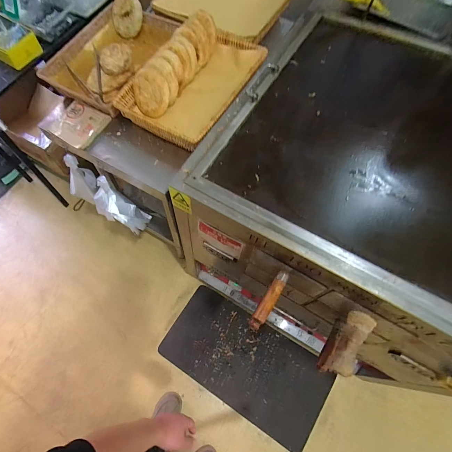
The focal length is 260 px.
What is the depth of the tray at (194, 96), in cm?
75.0
